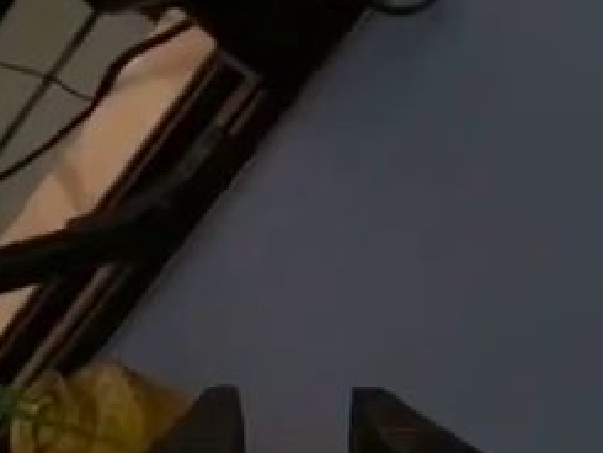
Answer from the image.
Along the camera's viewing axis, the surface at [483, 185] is 14.9 inches out.
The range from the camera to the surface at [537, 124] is 14.8 inches.
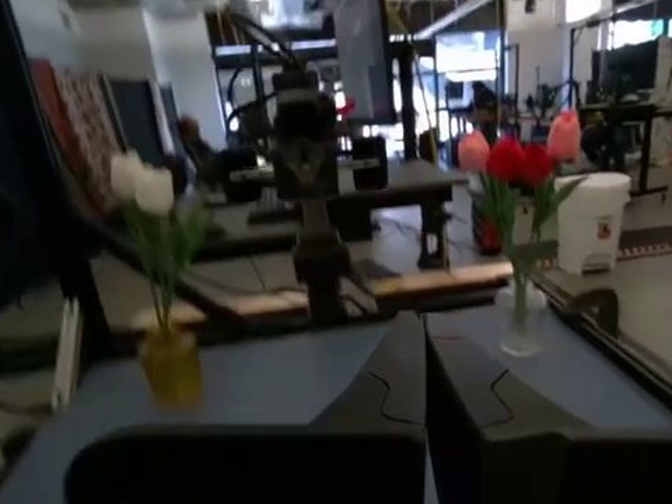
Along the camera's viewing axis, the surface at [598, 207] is 104.9 inches out.
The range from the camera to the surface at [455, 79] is 204.2 inches.
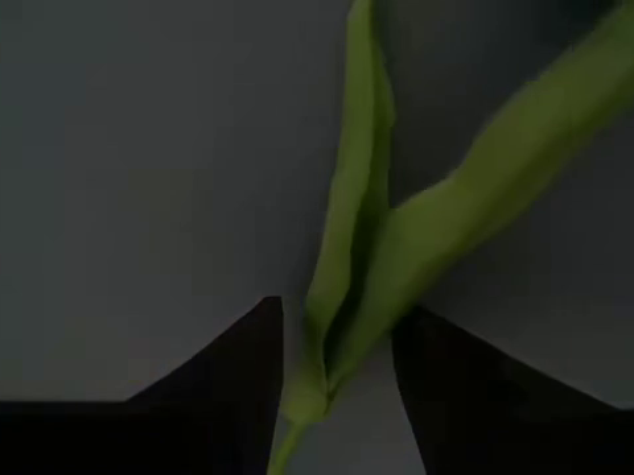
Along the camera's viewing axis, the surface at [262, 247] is 4.2 inches out.
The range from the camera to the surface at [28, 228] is 4.8 inches.
